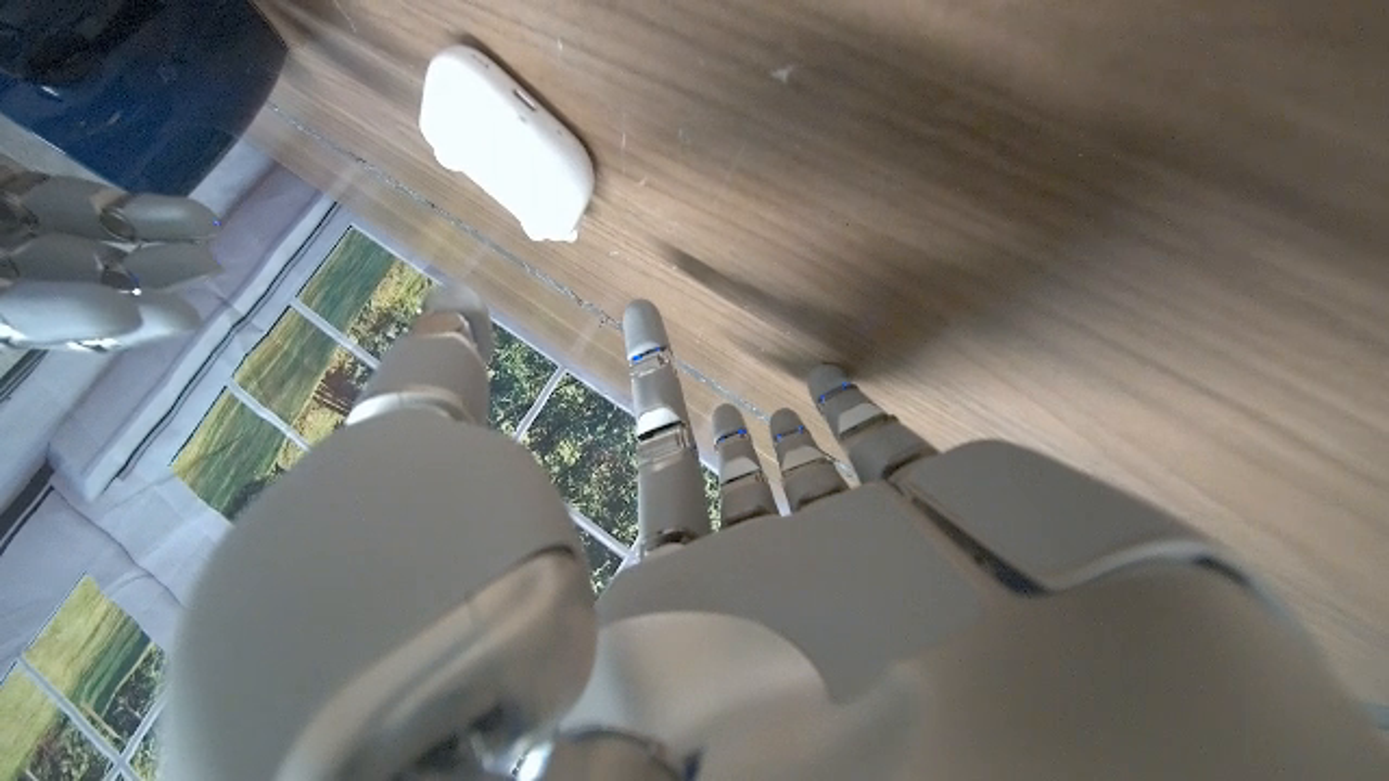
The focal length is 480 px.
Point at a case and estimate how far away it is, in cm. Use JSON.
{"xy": [506, 142], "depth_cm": 15.6}
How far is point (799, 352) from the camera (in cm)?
19.9
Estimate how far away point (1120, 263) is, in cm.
8.9
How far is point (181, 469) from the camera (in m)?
0.648
